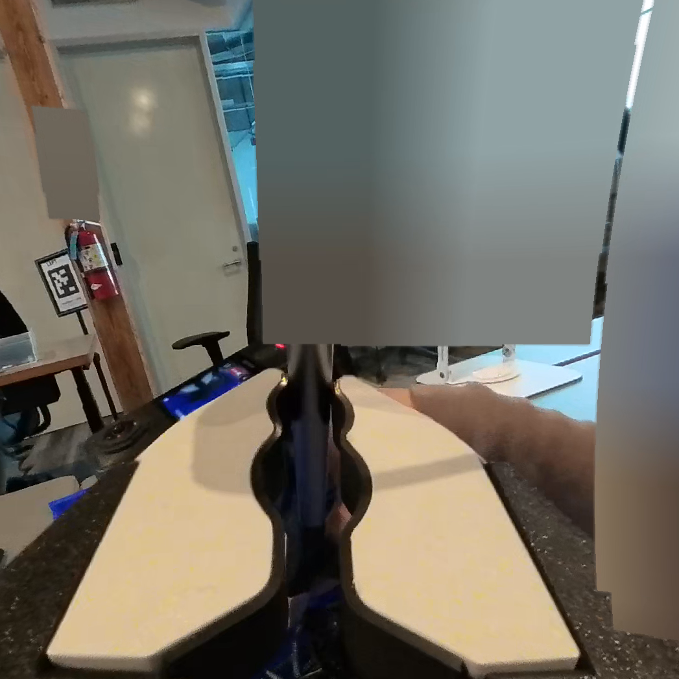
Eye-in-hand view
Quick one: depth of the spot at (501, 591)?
67 millimetres
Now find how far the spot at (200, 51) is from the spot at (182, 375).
2264 millimetres
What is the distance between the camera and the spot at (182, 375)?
4056 millimetres
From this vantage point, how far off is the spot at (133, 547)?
72 millimetres
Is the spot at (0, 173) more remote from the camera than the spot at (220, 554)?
yes
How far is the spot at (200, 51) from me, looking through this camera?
3924 millimetres
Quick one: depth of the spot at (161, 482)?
85 millimetres
